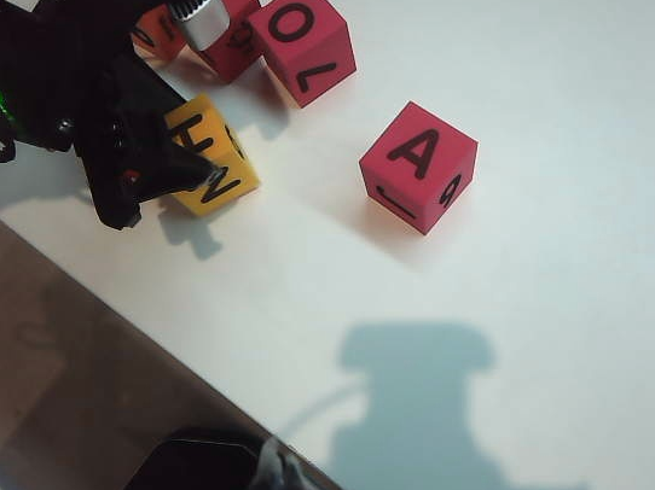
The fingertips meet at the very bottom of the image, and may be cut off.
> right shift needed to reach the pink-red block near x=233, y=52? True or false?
false
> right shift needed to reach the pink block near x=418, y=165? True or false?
true
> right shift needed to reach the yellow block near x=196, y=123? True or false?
false
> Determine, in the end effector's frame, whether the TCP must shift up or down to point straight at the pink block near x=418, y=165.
down
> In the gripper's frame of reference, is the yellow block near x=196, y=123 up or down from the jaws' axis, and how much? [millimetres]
down by 27 mm
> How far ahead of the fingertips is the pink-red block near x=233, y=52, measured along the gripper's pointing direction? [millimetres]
approximately 357 mm
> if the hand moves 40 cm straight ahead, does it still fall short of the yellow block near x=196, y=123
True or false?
false
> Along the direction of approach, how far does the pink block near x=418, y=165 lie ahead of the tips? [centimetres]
approximately 24.3 cm
